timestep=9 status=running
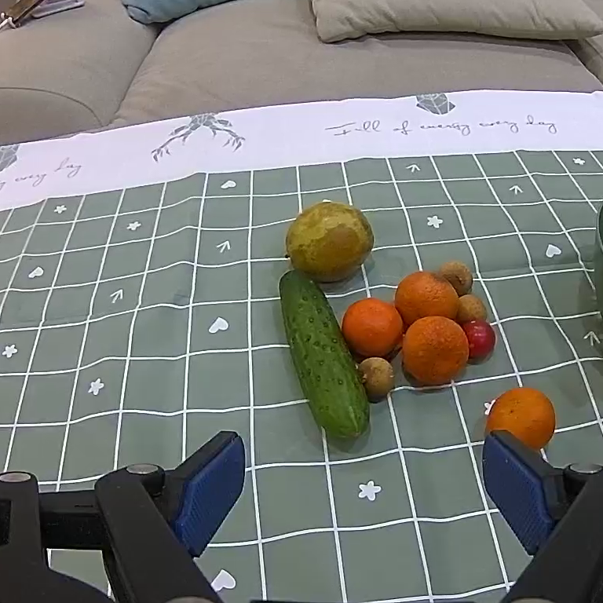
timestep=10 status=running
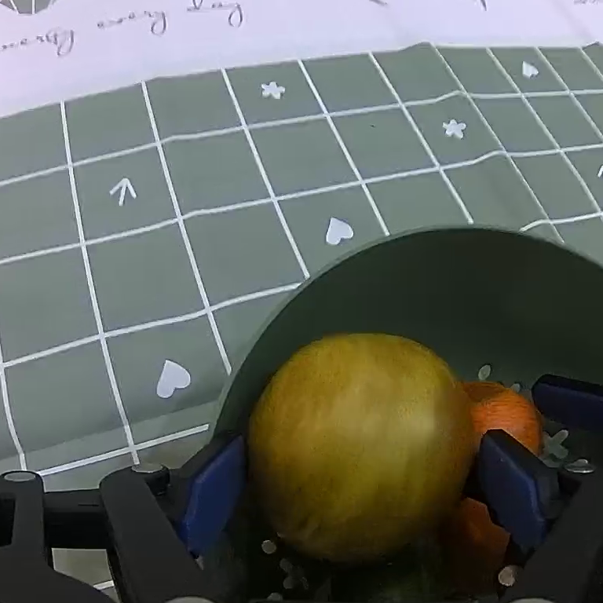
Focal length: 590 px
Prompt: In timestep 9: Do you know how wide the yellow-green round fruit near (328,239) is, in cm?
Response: 6.2 cm or so.

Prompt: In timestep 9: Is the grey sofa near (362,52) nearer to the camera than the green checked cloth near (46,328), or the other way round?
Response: The nearer one is the green checked cloth.

